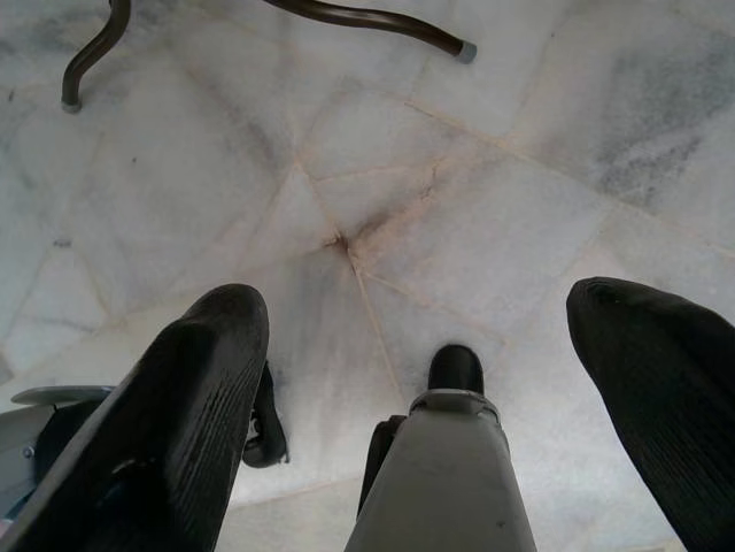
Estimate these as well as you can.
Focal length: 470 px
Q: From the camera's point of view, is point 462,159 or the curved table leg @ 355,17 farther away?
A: Point 462,159 is the more distant one.
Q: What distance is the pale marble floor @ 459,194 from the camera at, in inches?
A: I'd say 25.3 in.
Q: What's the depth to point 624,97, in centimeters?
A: It's 61.9 cm away.
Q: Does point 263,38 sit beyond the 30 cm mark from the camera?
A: yes
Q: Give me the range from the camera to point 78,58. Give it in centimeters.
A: Close to 65.8 cm.
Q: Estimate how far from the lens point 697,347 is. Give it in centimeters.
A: That's 6.6 cm.
